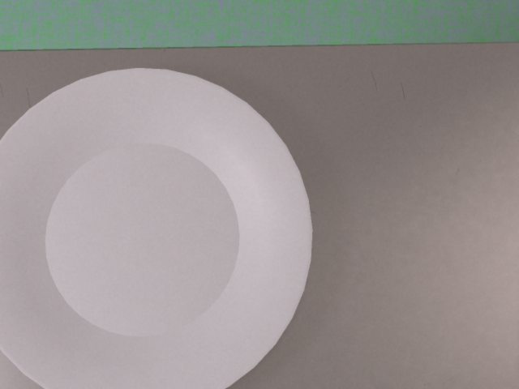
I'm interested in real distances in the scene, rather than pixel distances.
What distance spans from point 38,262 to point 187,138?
14.8 cm

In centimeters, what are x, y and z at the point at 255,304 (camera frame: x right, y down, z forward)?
(-0.3, 8.2, 61.5)

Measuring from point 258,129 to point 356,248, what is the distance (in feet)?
0.39

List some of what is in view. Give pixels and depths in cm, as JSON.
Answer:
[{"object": "plate", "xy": [147, 235], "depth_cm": 63.3}]

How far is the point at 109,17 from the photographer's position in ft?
5.45

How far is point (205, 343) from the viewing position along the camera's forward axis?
0.61m

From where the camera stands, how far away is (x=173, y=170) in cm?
64.1

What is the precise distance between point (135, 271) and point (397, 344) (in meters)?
0.21

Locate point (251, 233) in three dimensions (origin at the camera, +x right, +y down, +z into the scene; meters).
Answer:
(-0.006, 0.030, 0.630)

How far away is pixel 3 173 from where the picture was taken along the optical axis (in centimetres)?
62.7

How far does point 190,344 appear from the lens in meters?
0.61

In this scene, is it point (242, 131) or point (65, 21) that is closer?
point (242, 131)

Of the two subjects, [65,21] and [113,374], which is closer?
[113,374]

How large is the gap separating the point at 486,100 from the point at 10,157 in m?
0.37

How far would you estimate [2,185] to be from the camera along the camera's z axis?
62.7 centimetres

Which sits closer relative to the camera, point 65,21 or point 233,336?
point 233,336

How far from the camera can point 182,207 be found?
636 millimetres

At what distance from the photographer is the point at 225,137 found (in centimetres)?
63.7
